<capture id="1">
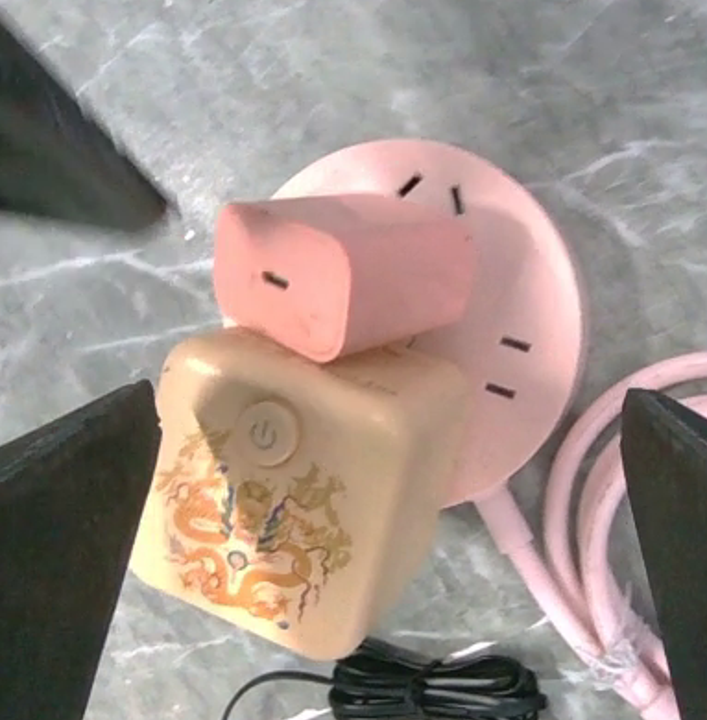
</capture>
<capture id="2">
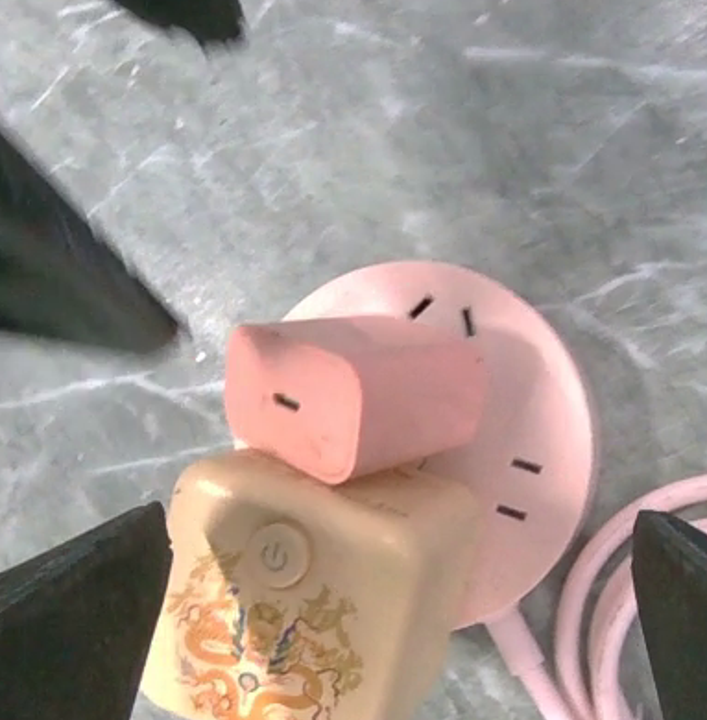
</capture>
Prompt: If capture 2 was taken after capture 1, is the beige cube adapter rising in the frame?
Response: No.

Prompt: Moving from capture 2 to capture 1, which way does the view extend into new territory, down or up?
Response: Down.

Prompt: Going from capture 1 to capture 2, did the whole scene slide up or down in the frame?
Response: Down.

